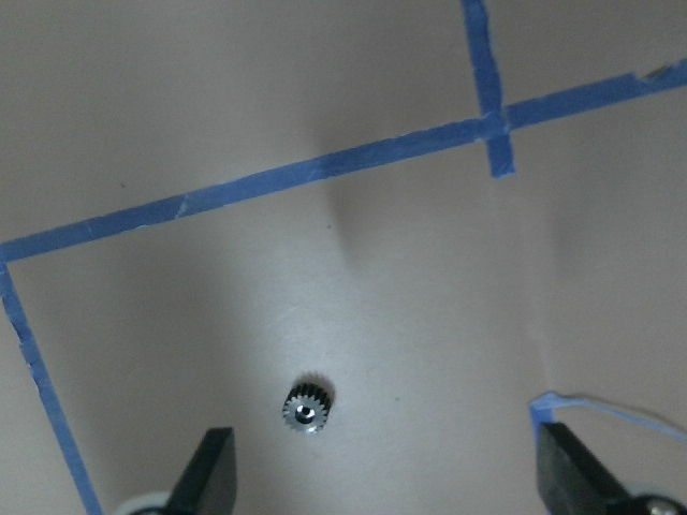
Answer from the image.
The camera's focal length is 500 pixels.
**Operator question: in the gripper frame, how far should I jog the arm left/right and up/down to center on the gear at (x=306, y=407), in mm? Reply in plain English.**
The in-plane displacement from the gripper axis to the gear at (x=306, y=407) amounts to 31 mm to the left and 22 mm down.

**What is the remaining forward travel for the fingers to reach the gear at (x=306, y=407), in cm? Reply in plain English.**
Projected onto the approach axis, the distance from the fingertips to the gear at (x=306, y=407) comes to 7.6 cm.

